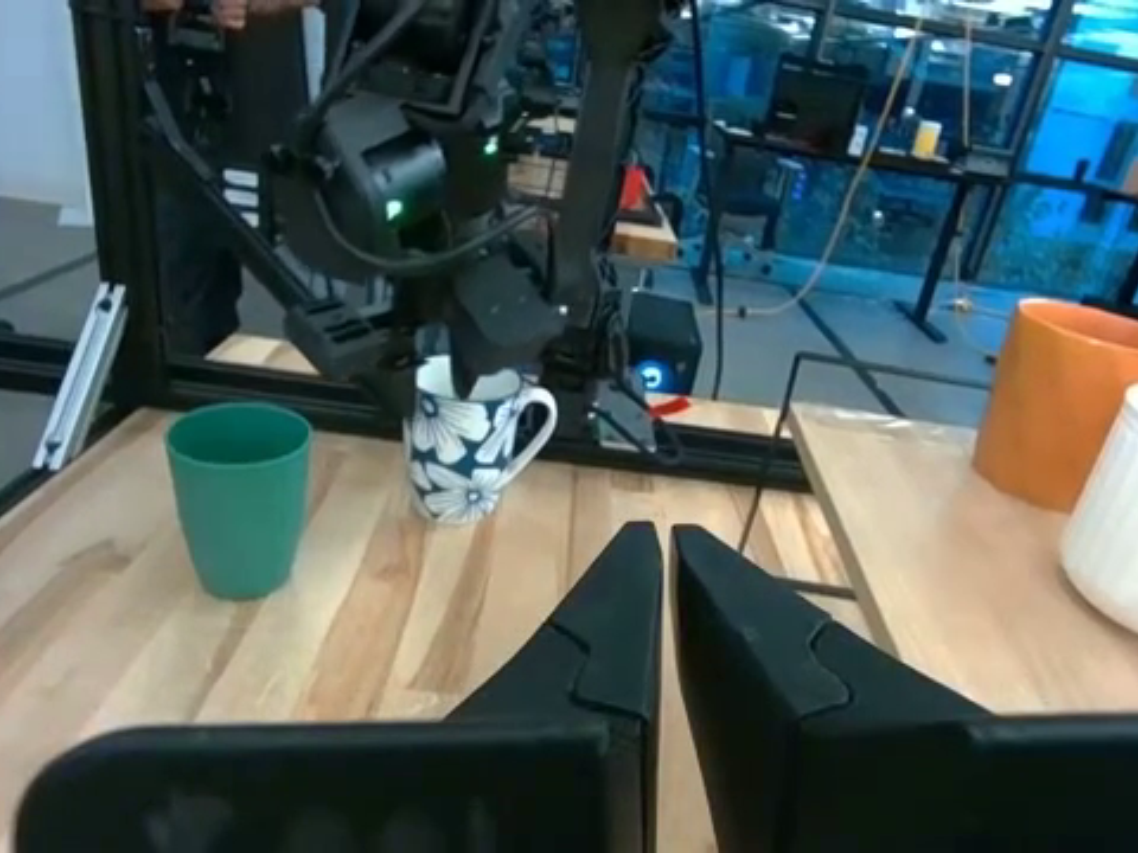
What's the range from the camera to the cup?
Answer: 42.2 cm.
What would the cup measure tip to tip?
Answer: 11.9 cm.
